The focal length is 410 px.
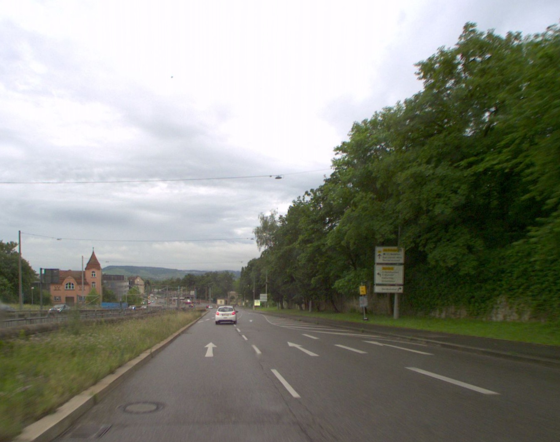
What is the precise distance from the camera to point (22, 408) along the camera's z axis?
4193mm

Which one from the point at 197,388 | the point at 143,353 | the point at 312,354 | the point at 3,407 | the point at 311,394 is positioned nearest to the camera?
the point at 3,407

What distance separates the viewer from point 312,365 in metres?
9.59

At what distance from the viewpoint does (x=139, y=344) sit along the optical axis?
38.4 ft

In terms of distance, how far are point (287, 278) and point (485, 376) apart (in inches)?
1996

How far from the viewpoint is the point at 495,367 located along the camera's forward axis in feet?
32.2

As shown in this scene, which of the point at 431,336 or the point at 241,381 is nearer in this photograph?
the point at 241,381

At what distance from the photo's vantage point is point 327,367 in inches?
371

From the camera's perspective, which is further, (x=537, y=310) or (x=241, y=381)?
(x=537, y=310)

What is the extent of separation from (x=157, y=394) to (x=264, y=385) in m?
2.03

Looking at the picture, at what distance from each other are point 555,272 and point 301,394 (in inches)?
719

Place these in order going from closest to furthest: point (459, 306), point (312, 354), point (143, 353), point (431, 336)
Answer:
1. point (143, 353)
2. point (312, 354)
3. point (431, 336)
4. point (459, 306)

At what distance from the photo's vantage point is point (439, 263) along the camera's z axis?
30.1 m

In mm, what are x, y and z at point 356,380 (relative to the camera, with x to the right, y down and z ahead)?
(1469, 3052, 7840)

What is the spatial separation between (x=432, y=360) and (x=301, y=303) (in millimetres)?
54127

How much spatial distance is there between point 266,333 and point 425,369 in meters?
12.9

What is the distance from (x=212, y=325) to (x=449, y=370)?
21856mm

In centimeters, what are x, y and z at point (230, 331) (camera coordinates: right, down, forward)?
(-290, 621, 2275)

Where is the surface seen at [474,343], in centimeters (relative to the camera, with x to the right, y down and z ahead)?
(636, 408, 1431)

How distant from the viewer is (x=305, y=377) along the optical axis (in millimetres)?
8041

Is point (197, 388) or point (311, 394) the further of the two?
point (197, 388)

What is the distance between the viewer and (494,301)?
24366 mm

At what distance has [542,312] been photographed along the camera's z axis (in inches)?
828
